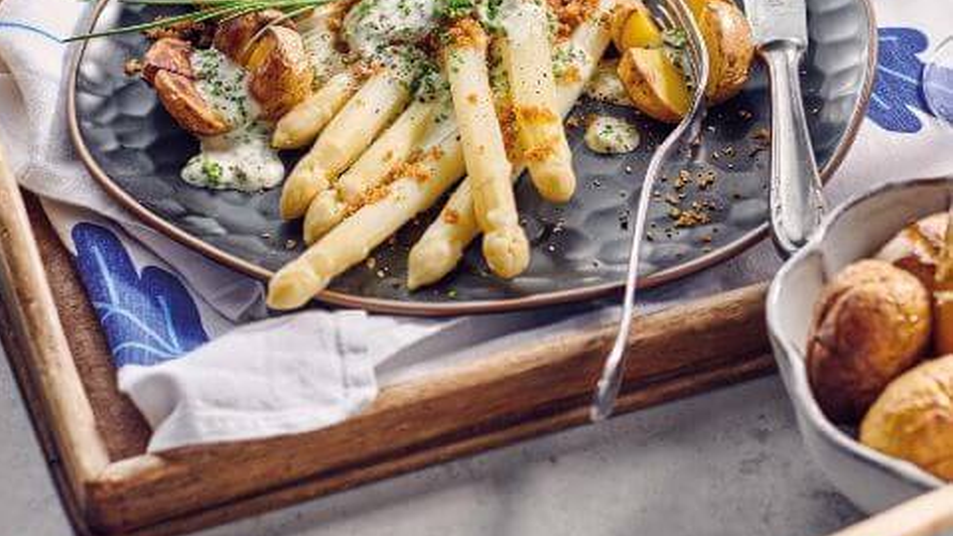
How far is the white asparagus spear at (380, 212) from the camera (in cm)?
95.1
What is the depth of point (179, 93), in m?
1.01
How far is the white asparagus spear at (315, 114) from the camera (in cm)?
99.7
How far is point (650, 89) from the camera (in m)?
1.00
